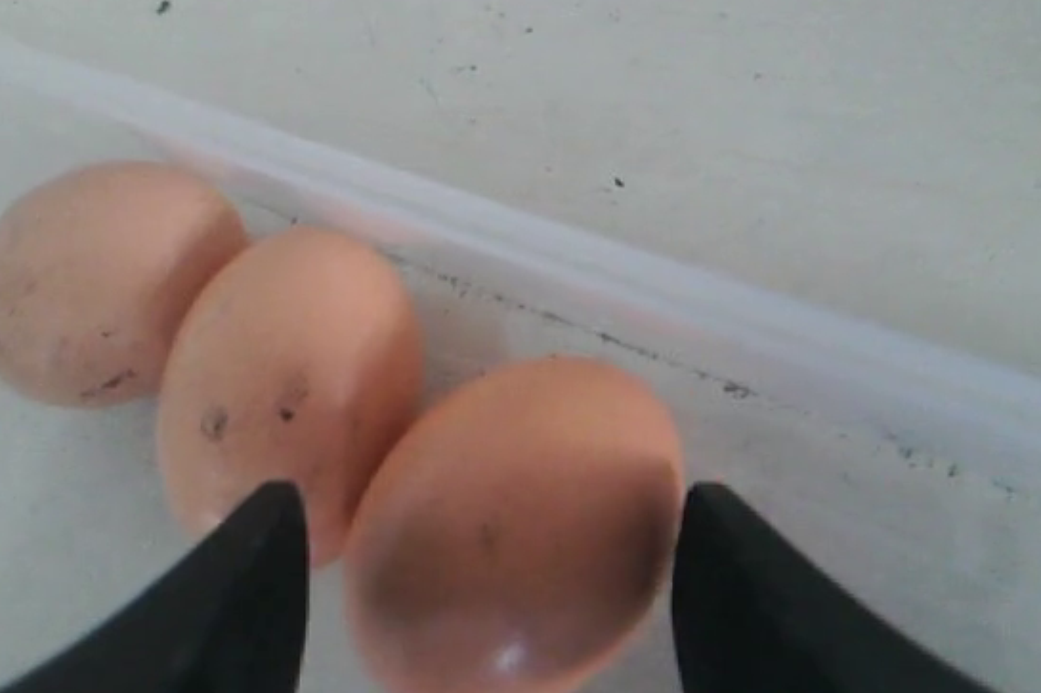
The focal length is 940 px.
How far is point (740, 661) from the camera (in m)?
0.095
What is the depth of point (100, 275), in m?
0.144
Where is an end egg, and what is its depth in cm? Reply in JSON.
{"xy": [512, 539], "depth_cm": 11.4}
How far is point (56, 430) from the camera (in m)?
0.201
